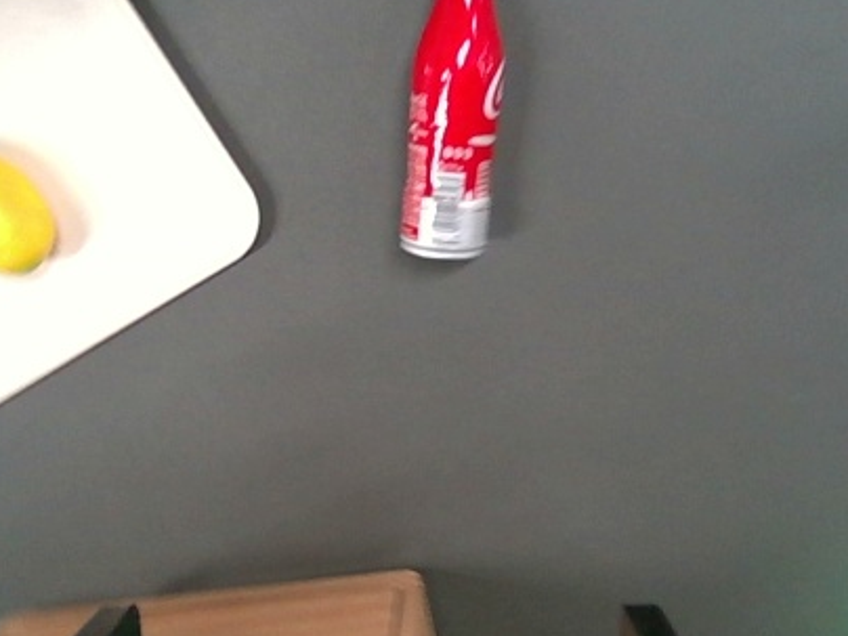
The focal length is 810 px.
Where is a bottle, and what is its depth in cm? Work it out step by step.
Position in the image: (458, 64)
Endpoints: (411, 81), (499, 87)
Span in the image = √((499 − 411)² + (87 − 81)²) = 88 px
Real span ≈ 4.9 cm
Distance = focal length × real span ÷ span in the image = 810 × 4.9 ÷ 88 = 45.1 cm
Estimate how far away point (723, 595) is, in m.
0.593
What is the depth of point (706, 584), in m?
0.590
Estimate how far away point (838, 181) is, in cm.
49.4
